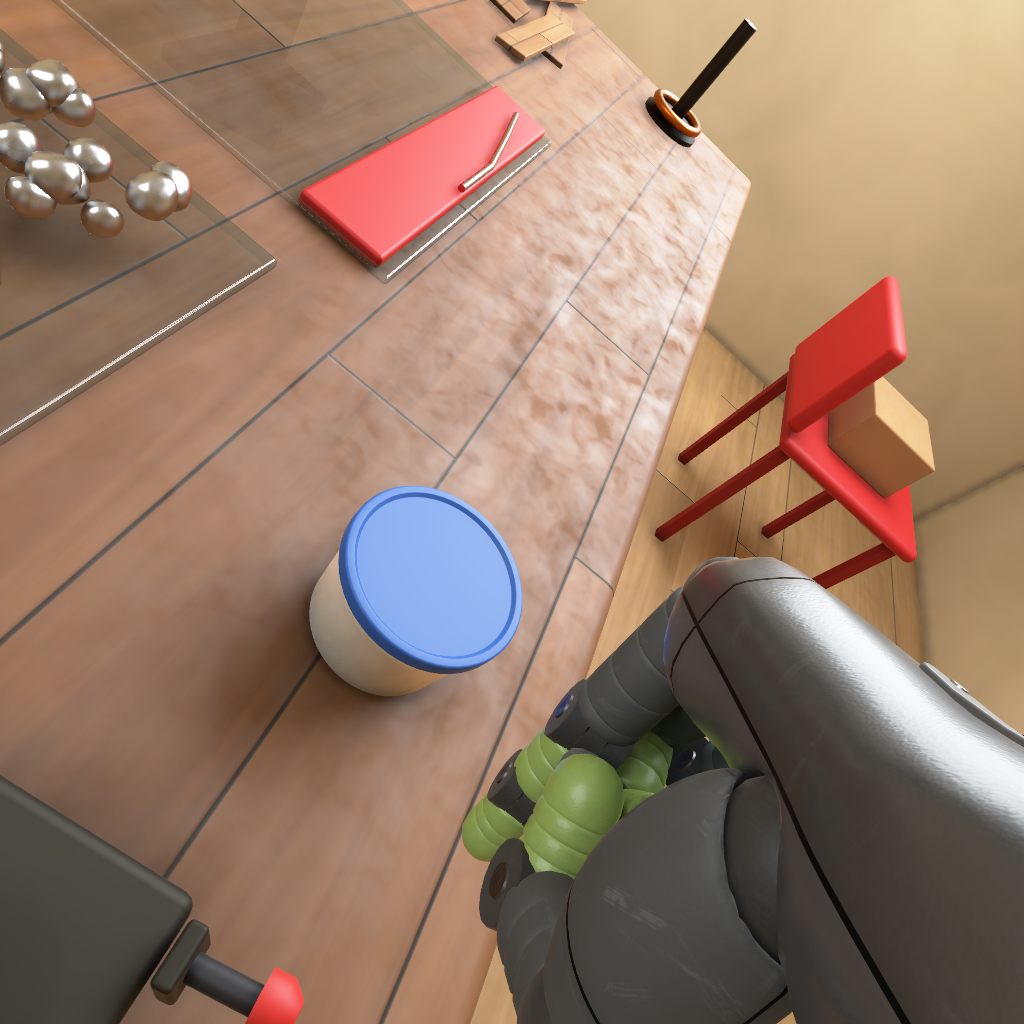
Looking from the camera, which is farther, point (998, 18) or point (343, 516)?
point (998, 18)

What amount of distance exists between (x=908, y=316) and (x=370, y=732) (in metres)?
2.657

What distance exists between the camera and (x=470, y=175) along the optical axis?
0.738 metres

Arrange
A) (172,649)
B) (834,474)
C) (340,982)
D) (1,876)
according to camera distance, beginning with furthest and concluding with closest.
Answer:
1. (834,474)
2. (172,649)
3. (340,982)
4. (1,876)

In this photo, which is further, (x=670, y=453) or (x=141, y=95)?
(x=670, y=453)

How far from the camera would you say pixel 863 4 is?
2014 mm

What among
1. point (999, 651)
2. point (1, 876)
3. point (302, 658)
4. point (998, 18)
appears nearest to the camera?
point (1, 876)

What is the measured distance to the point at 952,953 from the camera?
0.062 m

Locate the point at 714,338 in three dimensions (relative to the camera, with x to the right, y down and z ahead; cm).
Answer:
(77.7, -66.6, 275.6)

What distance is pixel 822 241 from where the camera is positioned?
2423mm

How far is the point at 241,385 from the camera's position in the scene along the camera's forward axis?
0.463 metres

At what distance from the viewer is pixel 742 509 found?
2.235 meters

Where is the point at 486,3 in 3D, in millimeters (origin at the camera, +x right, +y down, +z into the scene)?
(-37, -744, 1051)

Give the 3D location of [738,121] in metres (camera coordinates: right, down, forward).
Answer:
(0.723, -1.246, 2.290)

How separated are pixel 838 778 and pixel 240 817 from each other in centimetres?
32.8

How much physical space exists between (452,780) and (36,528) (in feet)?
0.831

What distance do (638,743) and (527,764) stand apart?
2.6cm

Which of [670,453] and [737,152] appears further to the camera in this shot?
[737,152]

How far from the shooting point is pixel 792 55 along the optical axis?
2.139 metres

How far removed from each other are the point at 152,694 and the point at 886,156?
101.64 inches

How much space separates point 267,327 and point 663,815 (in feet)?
1.570

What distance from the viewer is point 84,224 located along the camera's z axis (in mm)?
414

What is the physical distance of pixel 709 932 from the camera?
0.086m
